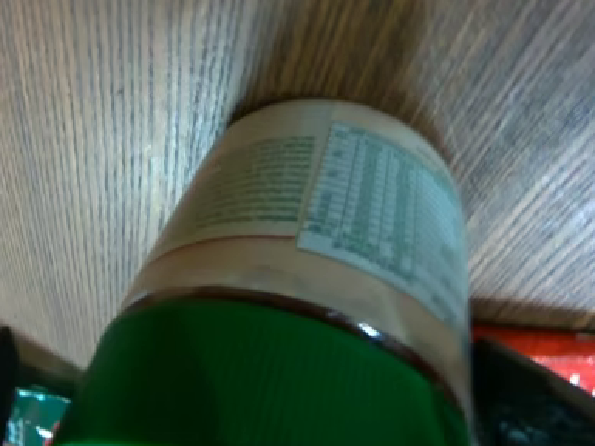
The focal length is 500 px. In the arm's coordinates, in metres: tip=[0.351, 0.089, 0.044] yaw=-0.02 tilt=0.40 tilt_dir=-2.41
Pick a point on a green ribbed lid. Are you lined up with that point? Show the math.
Green ribbed lid: at (220, 375)
Spot straight below the gripper: (302, 177)
Error right in the image: about 0.003 m
Error up in the image: about 0.027 m, after correcting for the viewing angle (in raw pixels, the point is below the landing spot)
Image right, in the arm's axes = (cos(yaw), sin(yaw)) = (cos(-0.02), sin(-0.02)) = (1.000, -0.020)
Image up, in the arm's axes = (-sin(yaw), cos(yaw)) = (0.020, 1.000)
Move = error right * image right + error up * image up = 0.003 * (1.000, -0.020) + 0.027 * (0.020, 1.000) = (0.004, 0.027) m
Target = tip + move = (0.351, 0.089) + (0.004, 0.027) = (0.355, 0.116) m
Distance to move = sqrt(0.004^2 + 0.027^2) = 0.027 m
Lined up (within 0.02 m)? 0.027 >= 0.02, so no
